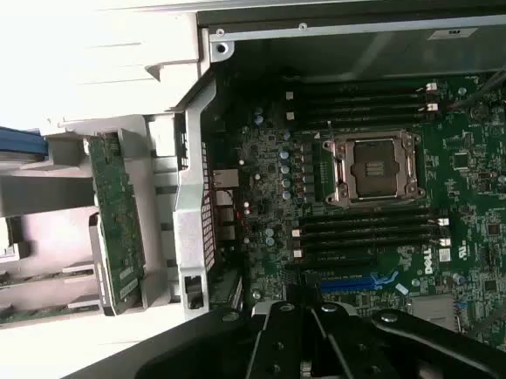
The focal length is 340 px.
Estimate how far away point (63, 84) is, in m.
0.371
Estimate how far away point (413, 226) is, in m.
0.352
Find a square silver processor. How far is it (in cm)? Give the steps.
Pixel: (375, 172)
Opposite edges: (333, 173), (414, 165)
Apparent size = √((414 - 333)² + (173 - 165)²) = 81 px
Actual size ≈ 8.4 cm
Distance = focal length × actual size / apparent size = 340 × 8.4 / 81 = 35.3 cm
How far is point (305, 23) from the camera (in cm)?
20.7
